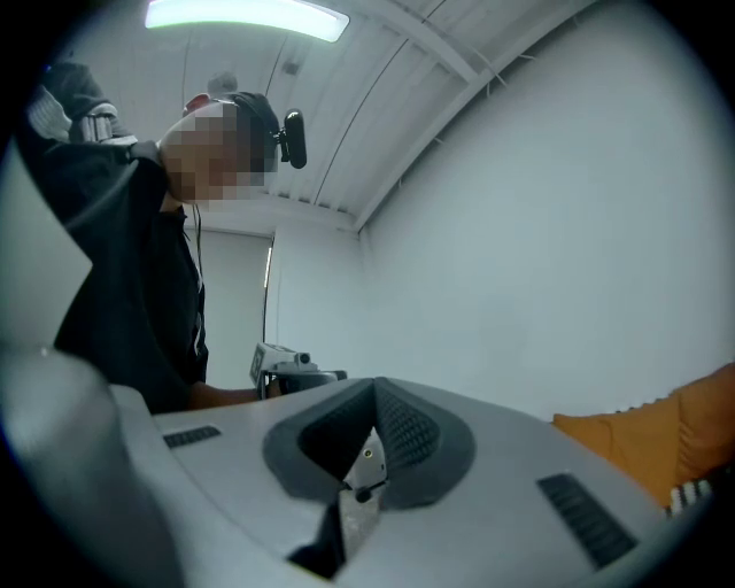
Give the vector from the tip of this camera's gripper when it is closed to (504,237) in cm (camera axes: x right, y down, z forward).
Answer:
(69.2, -33.7, 64.6)

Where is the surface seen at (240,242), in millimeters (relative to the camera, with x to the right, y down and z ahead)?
(-1248, -469, 1401)

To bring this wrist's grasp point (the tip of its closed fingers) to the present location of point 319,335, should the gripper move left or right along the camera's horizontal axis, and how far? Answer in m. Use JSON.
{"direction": "left", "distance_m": 0.415}

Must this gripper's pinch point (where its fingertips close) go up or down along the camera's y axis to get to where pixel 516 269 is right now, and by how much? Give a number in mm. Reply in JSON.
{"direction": "up", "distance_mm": 164}

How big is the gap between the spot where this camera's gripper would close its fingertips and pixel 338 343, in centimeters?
139.5

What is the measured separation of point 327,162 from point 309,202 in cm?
50.3

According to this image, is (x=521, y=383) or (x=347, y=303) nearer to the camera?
(x=521, y=383)

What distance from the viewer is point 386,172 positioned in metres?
1.474

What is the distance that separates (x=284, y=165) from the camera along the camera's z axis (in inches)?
48.51

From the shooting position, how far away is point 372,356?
1.537m

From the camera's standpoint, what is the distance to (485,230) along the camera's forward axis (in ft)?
2.775

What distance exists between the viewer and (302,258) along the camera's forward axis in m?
1.511

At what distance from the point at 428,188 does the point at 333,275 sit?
3.641 feet

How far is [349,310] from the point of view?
62.10 inches

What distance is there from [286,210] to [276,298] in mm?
864

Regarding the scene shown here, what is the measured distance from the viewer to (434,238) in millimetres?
1145

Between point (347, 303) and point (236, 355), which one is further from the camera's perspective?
point (347, 303)

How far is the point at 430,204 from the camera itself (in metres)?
1.195

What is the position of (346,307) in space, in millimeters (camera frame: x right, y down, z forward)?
(-233, 138, 1575)

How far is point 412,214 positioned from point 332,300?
3.300ft

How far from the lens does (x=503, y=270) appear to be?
757 mm

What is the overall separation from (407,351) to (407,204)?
120.7cm

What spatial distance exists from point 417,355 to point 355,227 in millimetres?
1481

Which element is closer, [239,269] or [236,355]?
[236,355]

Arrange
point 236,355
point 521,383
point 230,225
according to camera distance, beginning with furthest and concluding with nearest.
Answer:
point 230,225, point 236,355, point 521,383

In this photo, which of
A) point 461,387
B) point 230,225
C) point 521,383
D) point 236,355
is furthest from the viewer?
point 230,225

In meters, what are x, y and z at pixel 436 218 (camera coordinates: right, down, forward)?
(0.459, -0.518, 1.138)
